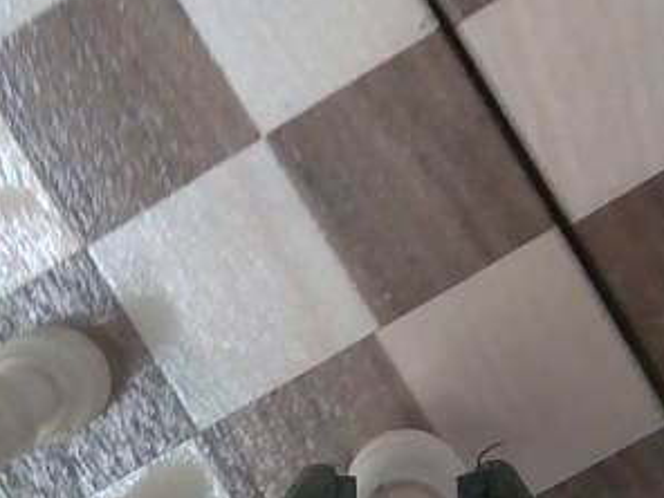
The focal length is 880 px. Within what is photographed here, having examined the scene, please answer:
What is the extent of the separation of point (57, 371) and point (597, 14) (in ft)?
0.278

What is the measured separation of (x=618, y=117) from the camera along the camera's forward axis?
0.369 ft

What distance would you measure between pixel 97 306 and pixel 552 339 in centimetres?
6.3

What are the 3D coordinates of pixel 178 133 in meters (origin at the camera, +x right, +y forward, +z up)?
(-0.021, 0.121, 0.016)

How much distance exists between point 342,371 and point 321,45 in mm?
44

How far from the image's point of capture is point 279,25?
4.62 inches

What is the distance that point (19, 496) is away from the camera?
0.132 metres

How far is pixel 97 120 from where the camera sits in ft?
0.403

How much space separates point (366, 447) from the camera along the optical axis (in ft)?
0.391

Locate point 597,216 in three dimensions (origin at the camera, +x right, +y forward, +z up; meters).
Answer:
(0.035, 0.114, 0.004)

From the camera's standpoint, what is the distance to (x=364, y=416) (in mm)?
123

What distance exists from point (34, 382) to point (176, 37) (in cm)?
4.9

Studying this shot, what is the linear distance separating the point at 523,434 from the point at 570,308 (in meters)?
0.018

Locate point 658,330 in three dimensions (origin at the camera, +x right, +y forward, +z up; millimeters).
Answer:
(44, 115, -11)

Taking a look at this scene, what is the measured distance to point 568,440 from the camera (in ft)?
0.390

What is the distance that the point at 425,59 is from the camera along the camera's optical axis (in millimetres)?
115

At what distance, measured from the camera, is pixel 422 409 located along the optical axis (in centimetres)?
12.1

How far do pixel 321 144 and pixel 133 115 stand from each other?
0.087 ft
